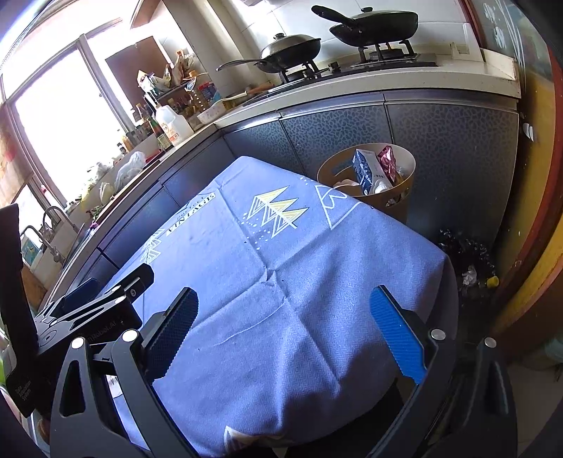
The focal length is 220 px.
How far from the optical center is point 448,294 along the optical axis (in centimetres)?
21.1

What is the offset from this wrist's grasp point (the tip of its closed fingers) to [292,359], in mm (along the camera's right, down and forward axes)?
(8, 94, 62)

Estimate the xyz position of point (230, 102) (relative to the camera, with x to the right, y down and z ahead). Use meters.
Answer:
(-0.274, -0.663, 0.963)

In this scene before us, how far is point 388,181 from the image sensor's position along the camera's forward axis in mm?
359

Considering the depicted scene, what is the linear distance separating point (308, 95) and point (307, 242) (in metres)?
0.478

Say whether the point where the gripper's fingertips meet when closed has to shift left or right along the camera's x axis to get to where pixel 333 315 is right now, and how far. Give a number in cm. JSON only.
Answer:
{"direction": "right", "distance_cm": 5.1}

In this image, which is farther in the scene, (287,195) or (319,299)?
(287,195)

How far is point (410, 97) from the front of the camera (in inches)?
14.84

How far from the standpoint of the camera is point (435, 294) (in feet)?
0.619

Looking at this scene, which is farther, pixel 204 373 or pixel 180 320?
pixel 204 373

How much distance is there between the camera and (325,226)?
11.55 inches

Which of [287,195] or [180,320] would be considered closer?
[180,320]

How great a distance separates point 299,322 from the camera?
21.8cm

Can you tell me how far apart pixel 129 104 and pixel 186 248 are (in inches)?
53.04

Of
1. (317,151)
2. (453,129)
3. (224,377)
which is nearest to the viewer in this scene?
(224,377)

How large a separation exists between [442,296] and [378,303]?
0.183 m

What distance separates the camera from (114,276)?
544 millimetres

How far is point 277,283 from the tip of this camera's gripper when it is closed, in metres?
0.142

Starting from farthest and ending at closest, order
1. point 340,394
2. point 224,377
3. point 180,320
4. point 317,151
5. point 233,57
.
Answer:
1. point 233,57
2. point 317,151
3. point 224,377
4. point 340,394
5. point 180,320

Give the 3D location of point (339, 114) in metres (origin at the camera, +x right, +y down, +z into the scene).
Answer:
(0.161, -0.333, 0.546)

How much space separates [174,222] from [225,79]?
1.062 metres

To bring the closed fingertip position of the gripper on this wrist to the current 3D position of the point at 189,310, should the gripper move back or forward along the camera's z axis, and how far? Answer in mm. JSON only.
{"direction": "back", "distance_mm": 30}

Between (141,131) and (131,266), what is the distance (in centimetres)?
106.5

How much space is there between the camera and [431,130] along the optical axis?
15.89 inches

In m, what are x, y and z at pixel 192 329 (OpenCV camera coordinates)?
(-0.132, 0.143, 0.271)

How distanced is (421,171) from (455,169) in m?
0.106

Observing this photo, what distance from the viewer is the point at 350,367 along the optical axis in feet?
0.546
